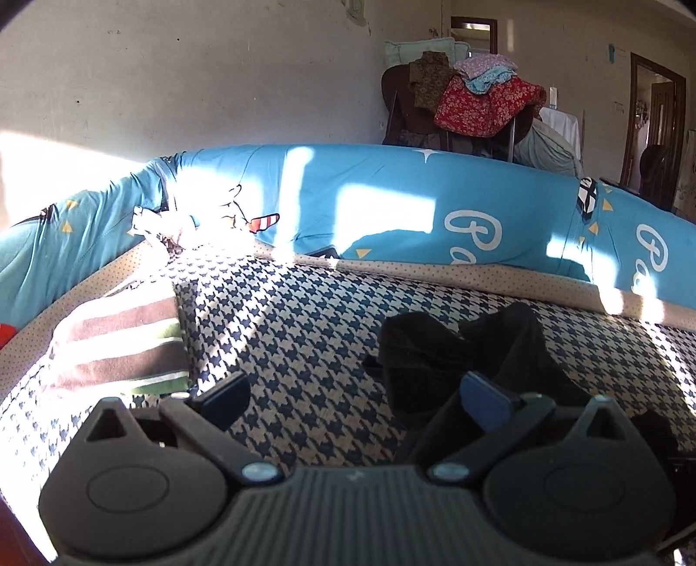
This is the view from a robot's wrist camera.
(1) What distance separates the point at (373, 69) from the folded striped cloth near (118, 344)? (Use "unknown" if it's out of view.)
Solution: 146.7 cm
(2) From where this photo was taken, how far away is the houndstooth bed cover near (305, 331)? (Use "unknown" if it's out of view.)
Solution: 35.7 cm
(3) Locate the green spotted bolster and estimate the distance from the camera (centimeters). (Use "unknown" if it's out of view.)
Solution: unknown
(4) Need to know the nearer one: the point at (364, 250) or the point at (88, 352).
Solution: the point at (88, 352)
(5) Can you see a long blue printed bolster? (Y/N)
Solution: Y
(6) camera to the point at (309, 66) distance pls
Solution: 87.9 cm
